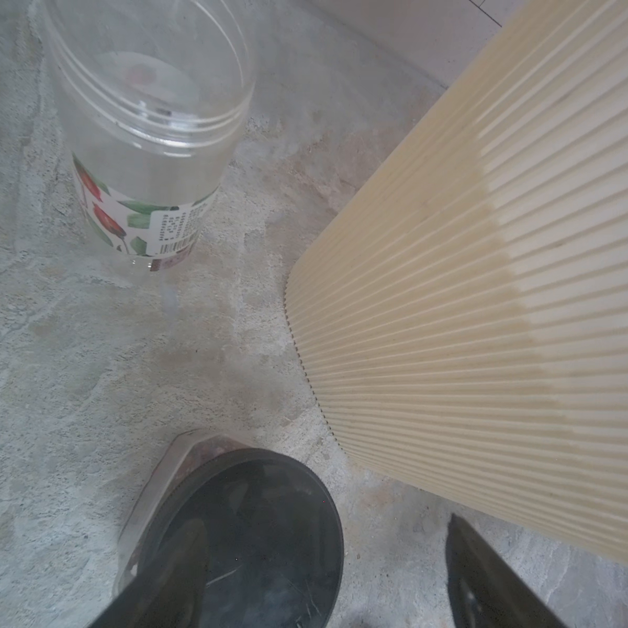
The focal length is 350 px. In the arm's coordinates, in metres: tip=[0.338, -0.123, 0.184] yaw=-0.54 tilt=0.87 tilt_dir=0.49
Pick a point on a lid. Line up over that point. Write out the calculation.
Lid: pixel (244, 538)
Where the gripper would land: (256, 493)
Offset right in the picture ≈ -0.005 m
Offset up in the picture ≈ -0.016 m
Picture right, in the arm's axes = (cos(yaw), sin(yaw)) = (cos(-0.54), sin(-0.54)) = (0.858, -0.514)
Picture up, in the arm's axes = (-sin(yaw), cos(yaw)) = (0.514, 0.858)
Move = offset right × picture right + offset up × picture up = -0.005 × (0.858, -0.514) + (-0.016) × (0.514, 0.858) = (-0.013, -0.011) m
Target = tip + move = (0.338, -0.123) + (-0.013, -0.011) = (0.325, -0.134) m
Distance to move = √((-0.013)² + (-0.011)²) = 0.017 m
Lined up to begin with (within 0.02 m)? 0.017 < 0.02, so yes
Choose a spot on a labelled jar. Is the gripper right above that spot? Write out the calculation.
Labelled jar: pixel (152, 146)
Where the gripper would land: (256, 493)
Offset right in the picture ≈ -0.053 m
Offset up in the picture ≈ 0.109 m
Picture right, in the arm's axes = (cos(yaw), sin(yaw)) = (cos(-0.54), sin(-0.54)) = (0.858, -0.514)
Picture up, in the arm's axes = (-sin(yaw), cos(yaw)) = (0.514, 0.858)
Move = offset right × picture right + offset up × picture up = -0.053 × (0.858, -0.514) + 0.109 × (0.514, 0.858) = (0.011, 0.121) m
Target = tip + move = (0.338, -0.123) + (0.011, 0.121) = (0.349, -0.002) m
Distance to move = √(0.011² + 0.121²) = 0.121 m
Lined up (within 0.02 m)? 0.121 ≥ 0.02, so no
